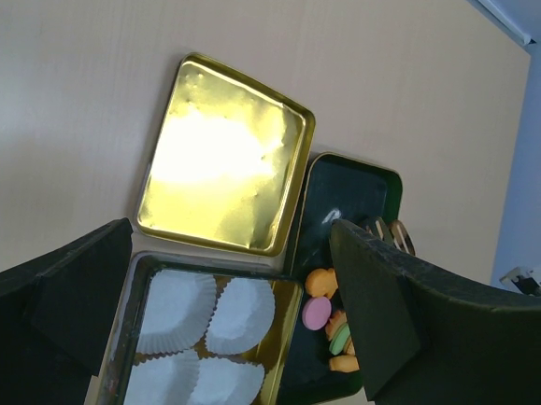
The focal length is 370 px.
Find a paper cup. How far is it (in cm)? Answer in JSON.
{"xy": [243, 318], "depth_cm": 39.4}
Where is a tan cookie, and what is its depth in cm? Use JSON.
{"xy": [321, 283], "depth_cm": 44.4}
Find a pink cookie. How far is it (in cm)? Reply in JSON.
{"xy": [318, 309], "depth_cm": 45.6}
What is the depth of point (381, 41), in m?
0.486
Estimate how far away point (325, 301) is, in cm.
46.2
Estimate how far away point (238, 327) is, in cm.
39.3
